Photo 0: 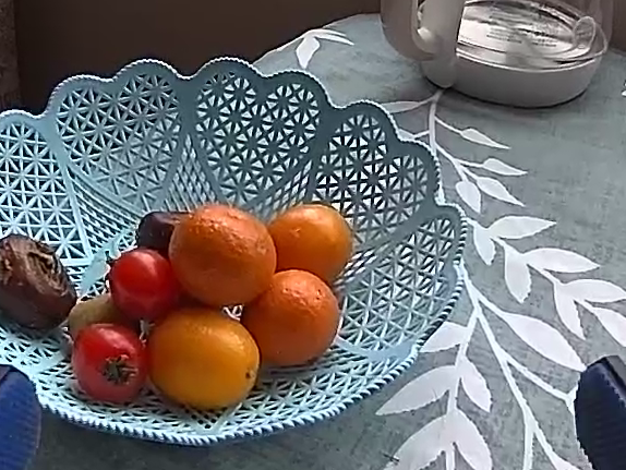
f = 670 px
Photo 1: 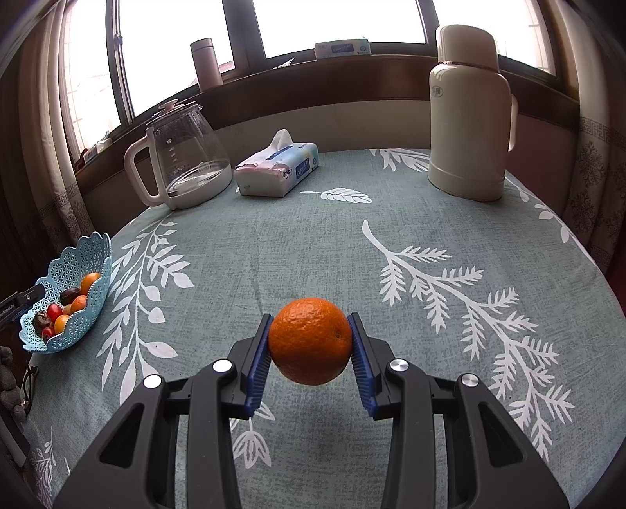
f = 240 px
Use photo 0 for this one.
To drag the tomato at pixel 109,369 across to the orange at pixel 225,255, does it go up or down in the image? Up
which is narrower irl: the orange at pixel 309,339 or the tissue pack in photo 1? The orange
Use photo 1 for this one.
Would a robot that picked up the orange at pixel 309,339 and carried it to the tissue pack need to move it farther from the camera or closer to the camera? Farther
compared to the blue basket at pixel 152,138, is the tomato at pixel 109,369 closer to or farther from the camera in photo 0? Closer
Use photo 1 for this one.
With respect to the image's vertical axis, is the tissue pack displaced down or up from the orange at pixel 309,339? Up
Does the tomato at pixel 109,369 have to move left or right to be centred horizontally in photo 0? Right
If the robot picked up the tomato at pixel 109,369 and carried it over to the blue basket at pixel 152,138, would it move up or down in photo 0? Up
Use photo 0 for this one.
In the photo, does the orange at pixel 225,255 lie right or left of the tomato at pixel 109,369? Right
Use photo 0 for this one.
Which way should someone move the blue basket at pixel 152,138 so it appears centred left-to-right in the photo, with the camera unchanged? Right
